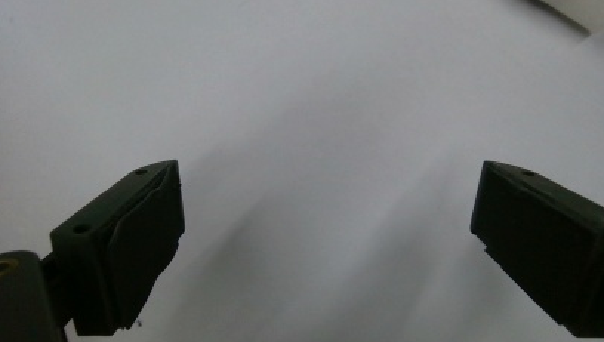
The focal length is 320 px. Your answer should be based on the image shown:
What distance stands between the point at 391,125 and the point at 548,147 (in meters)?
0.063

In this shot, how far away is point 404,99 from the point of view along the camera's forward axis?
0.135 m

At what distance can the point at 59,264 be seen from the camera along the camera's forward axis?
6.0 centimetres

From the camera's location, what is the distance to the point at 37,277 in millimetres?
56

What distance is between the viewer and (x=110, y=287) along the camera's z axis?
6.3 centimetres

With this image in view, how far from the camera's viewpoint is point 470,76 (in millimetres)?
139

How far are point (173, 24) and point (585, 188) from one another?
0.189m

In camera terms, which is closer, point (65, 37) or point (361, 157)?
point (361, 157)

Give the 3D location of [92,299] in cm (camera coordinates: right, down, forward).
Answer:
(-4.0, 2.5, 6.1)

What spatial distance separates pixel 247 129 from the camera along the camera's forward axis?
0.431ft

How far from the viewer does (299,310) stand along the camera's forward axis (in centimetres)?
10.8

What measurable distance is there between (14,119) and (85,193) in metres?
0.050

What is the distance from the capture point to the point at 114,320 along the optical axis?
6.4 centimetres

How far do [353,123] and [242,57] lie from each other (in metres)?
0.059

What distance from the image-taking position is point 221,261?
11.4 centimetres

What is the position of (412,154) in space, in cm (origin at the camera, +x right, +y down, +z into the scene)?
(4.4, -0.6, 12.7)

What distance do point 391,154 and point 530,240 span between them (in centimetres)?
6.1

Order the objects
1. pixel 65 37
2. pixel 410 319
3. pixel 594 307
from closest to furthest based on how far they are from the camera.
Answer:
1. pixel 594 307
2. pixel 410 319
3. pixel 65 37

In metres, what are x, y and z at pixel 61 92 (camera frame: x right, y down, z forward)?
(-0.105, -0.034, 0.140)

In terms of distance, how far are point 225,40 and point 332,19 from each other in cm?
5.1

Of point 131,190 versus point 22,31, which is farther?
point 22,31

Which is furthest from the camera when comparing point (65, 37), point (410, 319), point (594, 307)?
point (65, 37)

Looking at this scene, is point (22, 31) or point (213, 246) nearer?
point (213, 246)
